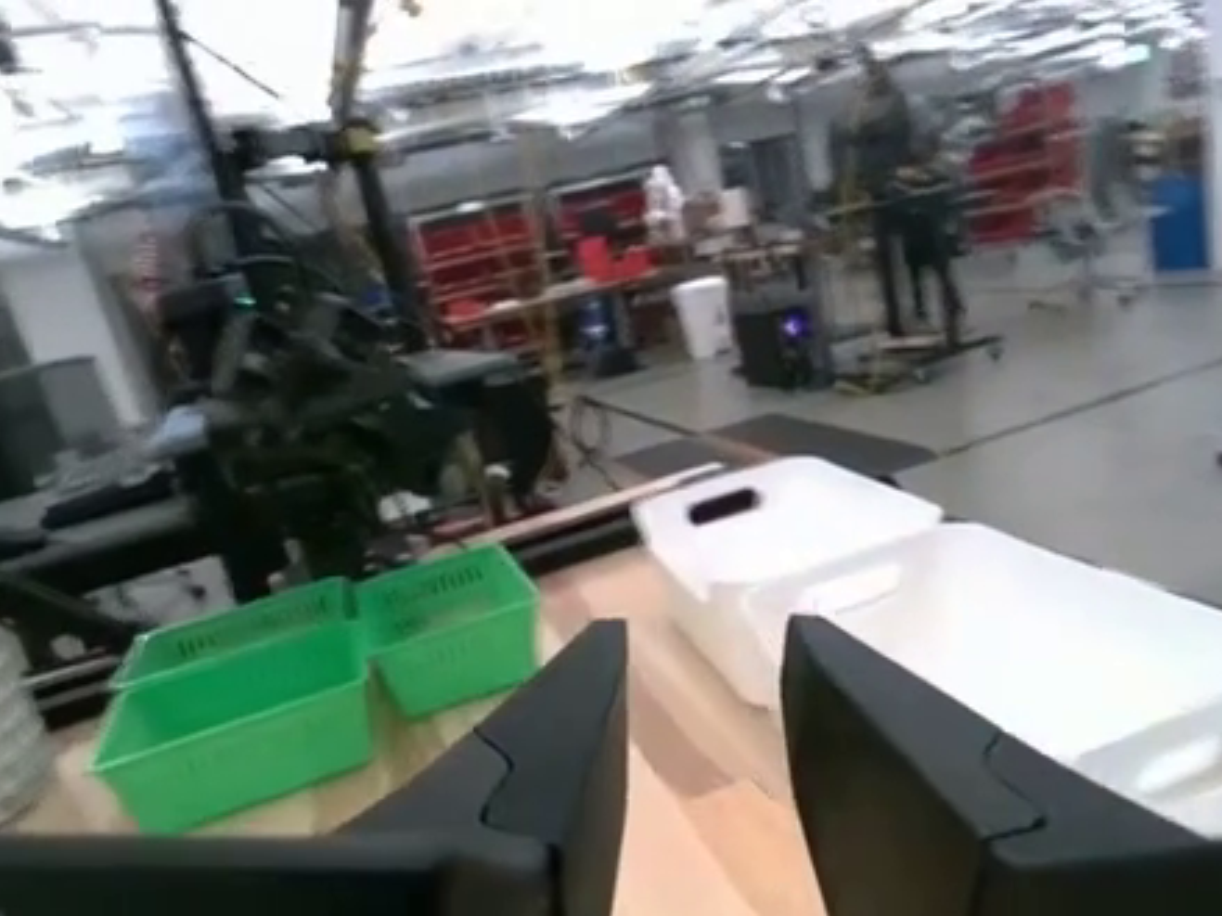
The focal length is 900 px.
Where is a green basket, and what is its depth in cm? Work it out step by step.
Position in the image: (237, 730)
Endpoints: (102, 778), (367, 684)
Apparent size = sqrt((367 - 102)**2 + (778 - 684)**2) = 281 px
True size ~ 15.4 cm
Distance = focal length * true size / apparent size = 900 * 15.4 / 281 = 49.3 cm
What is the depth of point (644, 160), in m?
4.514
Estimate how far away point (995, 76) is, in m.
4.661
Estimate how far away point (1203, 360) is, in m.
3.917
